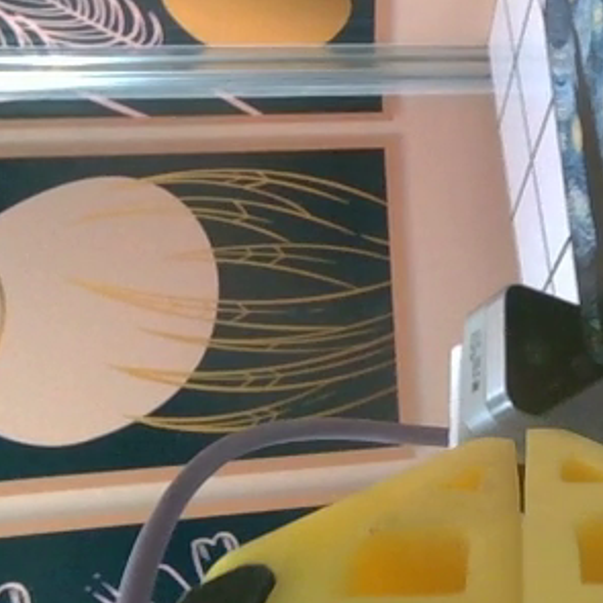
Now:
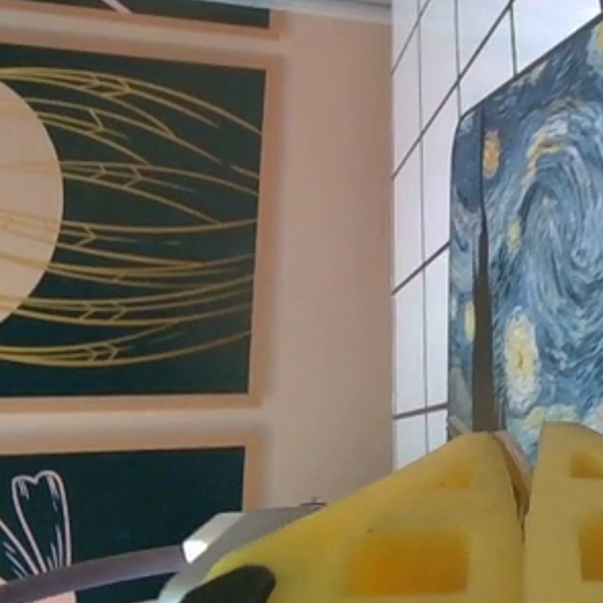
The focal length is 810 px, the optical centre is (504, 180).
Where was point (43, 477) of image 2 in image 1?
[220, 538]
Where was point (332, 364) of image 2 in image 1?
hidden
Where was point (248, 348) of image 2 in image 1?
[395, 400]
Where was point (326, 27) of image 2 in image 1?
[433, 103]
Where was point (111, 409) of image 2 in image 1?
[276, 469]
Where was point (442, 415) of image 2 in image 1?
hidden
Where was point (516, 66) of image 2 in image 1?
out of view
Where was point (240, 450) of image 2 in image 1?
hidden
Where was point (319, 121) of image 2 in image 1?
[438, 186]
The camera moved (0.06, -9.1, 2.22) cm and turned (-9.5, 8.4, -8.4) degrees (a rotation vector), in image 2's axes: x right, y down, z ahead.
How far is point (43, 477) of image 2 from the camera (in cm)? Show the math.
Match in image 1: (220, 538)
Lens distortion: small
With the camera's turn undone = (220, 538) rotated by (9.5, -8.4, 8.4) degrees = (57, 352)
Disparity in y = 352 - 477 = -125 px
Pixels from centre = 352 - 180 = 172 px
Depth = (focal length * move down - pixels from centre * move ahead) / disparity = (810 * (-9.1) - 172 * 2.22) / (-125) = (-7371 - 381.84) / (-125) = -7752.84 / (-125) = 62.0 cm
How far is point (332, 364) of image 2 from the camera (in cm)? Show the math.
Match in image 1: hidden, so can't triangulate
Depth ≈ 71.1 cm
